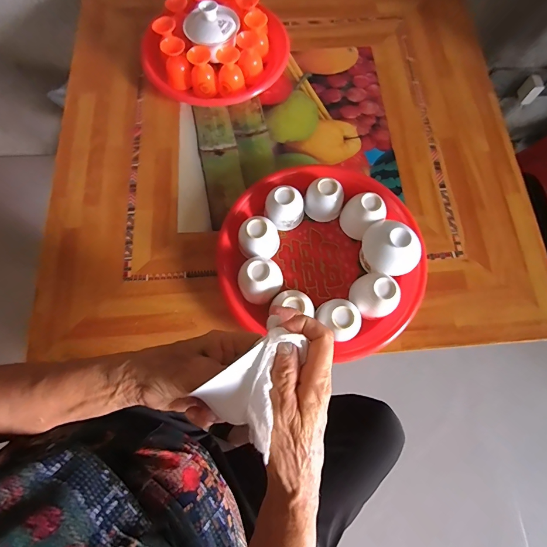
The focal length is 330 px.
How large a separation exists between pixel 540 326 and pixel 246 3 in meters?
0.620

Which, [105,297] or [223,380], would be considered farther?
[105,297]

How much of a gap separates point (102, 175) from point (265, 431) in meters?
0.425

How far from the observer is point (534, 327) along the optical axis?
0.416 meters

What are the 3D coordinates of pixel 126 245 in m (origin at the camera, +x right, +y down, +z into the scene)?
(-0.198, -0.037, 0.443)

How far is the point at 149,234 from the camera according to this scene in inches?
17.79

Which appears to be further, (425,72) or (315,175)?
(425,72)

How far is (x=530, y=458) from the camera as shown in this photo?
2.948 ft

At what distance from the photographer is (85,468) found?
27.9 cm

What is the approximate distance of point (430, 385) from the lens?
35.38 inches

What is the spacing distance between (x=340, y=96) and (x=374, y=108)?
0.185 ft

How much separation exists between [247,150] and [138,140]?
165 mm

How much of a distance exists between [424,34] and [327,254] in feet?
1.456

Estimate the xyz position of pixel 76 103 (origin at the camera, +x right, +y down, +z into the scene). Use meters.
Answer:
(-0.309, -0.266, 0.518)

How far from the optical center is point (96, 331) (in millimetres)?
411

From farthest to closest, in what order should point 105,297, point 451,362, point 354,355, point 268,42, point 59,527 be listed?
point 451,362, point 268,42, point 105,297, point 354,355, point 59,527

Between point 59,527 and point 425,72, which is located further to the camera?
point 425,72

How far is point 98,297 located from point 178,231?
13.3cm

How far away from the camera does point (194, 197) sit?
463 millimetres

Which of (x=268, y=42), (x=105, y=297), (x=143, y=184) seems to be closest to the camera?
(x=105, y=297)

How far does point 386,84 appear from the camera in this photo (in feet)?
1.735

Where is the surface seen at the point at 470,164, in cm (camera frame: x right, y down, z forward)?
(28.8, -16.0, 48.2)

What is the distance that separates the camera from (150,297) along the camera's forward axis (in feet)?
1.392
